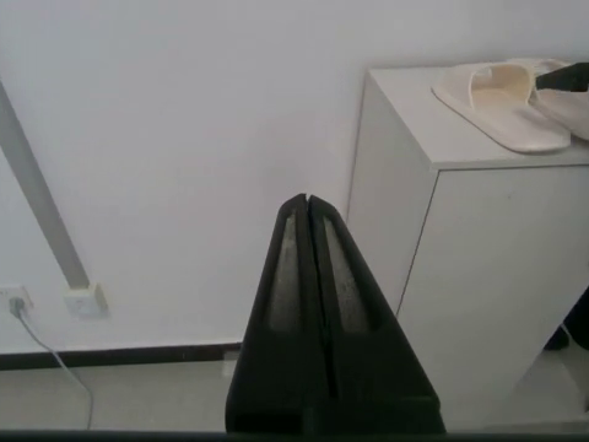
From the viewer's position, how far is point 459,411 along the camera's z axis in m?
0.716

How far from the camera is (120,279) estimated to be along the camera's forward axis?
31.11 inches

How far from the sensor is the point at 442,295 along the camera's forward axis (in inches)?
18.91

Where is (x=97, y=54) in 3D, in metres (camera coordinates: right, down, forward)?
(-0.266, -0.224, 0.532)

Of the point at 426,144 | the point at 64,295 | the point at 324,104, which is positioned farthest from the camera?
the point at 64,295

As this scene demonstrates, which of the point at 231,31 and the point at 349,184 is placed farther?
the point at 349,184

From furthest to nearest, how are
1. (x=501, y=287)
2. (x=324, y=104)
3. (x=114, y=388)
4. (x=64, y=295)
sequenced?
(x=114, y=388)
(x=64, y=295)
(x=324, y=104)
(x=501, y=287)

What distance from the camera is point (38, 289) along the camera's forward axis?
78.7cm

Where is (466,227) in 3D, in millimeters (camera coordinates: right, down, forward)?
(173, 7, 415)

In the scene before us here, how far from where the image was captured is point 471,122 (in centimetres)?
42.9

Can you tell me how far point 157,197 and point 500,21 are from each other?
57.6 cm

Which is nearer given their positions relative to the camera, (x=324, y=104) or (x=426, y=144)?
(x=426, y=144)

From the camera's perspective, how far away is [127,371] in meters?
0.955

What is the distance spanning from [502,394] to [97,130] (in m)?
0.780

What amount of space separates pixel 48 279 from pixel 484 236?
0.774 metres

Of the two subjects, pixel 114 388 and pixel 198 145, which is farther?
pixel 114 388

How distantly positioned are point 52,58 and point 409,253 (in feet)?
1.722

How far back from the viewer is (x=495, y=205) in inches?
15.75

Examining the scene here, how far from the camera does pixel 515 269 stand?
467mm

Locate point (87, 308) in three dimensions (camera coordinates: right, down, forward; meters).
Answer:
(-0.428, 0.181, 0.807)

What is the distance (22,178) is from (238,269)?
40.4 centimetres

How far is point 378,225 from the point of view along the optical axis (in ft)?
1.817

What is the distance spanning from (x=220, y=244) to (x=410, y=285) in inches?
15.96
